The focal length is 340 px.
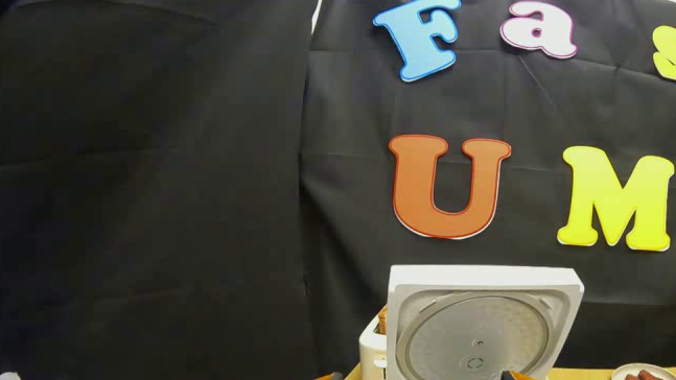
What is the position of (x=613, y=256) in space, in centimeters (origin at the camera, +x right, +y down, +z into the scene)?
(67.3, 17.3, 60.2)

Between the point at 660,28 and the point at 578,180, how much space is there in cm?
64.5

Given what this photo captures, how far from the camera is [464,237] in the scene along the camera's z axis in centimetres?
77.8

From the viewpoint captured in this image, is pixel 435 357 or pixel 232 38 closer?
pixel 435 357

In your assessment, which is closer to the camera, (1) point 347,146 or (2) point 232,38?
(2) point 232,38

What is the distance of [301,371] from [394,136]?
0.81 meters

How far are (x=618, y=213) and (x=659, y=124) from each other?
0.32 m

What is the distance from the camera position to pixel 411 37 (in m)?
0.85

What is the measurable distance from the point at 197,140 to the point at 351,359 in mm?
810

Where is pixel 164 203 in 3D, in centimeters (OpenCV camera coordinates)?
(-37.7, 1.7, 64.9)

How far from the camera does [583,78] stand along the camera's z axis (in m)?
0.65

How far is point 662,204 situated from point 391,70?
2.768 ft

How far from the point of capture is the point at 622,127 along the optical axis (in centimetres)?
60.6

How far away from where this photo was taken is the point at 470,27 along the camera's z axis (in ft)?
2.56

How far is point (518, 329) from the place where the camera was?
1.021ft

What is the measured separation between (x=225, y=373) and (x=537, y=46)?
125.0 centimetres

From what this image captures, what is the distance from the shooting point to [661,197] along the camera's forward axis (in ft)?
1.79

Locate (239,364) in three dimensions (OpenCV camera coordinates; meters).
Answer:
(-0.286, 0.481, 0.727)

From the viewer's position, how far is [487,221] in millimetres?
756

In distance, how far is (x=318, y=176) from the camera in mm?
921

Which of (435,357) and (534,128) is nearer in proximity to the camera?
(435,357)
